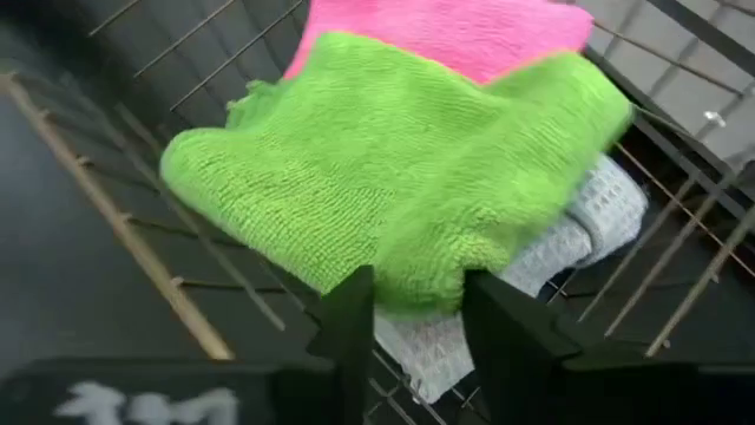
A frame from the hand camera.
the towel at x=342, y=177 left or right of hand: left
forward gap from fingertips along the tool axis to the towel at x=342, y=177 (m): 0.04
